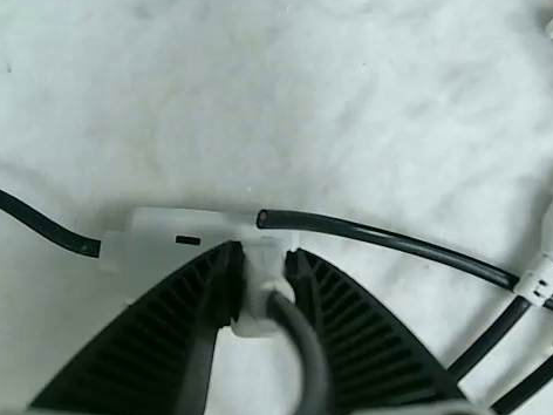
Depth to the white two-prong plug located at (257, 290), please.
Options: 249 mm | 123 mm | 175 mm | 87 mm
123 mm
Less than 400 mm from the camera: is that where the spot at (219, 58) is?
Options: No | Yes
Yes
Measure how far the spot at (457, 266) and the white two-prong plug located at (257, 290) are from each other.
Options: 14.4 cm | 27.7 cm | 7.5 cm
7.5 cm
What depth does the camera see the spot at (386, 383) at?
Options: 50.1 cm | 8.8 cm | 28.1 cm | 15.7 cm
8.8 cm
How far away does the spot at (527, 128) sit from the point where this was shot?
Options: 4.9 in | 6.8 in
6.8 in
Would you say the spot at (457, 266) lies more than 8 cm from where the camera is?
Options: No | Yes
Yes
